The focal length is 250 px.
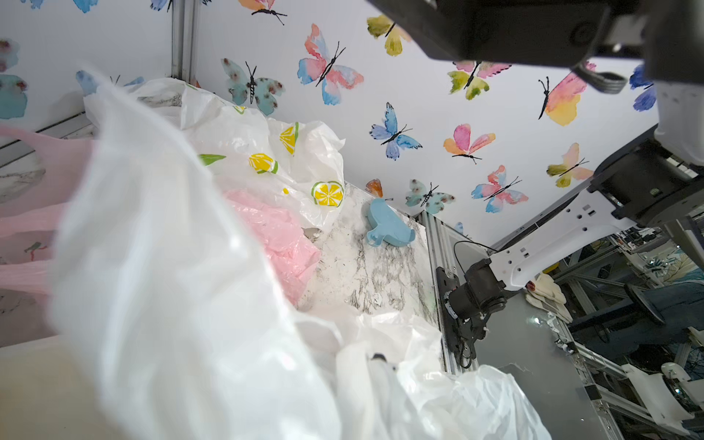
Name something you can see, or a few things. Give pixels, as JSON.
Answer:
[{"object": "bag", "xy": [172, 285]}]

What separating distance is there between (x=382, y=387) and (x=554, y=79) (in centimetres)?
68.8

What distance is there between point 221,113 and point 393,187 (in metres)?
0.500

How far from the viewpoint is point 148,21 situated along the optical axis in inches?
17.97

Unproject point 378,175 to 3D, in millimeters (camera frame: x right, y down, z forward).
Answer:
(70, -138, 744)

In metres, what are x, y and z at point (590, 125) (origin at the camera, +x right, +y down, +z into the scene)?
(0.563, -0.222, 0.591)

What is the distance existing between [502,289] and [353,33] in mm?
573

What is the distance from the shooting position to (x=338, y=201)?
18.69 inches

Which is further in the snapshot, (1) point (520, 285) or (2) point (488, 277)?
(2) point (488, 277)

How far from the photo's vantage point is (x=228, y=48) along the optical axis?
569 millimetres

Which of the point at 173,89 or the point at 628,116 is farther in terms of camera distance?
the point at 628,116

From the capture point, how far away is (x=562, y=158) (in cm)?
65.3

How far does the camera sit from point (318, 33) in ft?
1.757

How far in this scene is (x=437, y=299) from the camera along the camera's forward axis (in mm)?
583

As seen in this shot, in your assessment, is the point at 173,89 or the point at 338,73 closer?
the point at 173,89

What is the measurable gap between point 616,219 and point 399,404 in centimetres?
44.0

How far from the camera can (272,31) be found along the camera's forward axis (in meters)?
0.541

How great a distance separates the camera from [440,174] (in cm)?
71.9
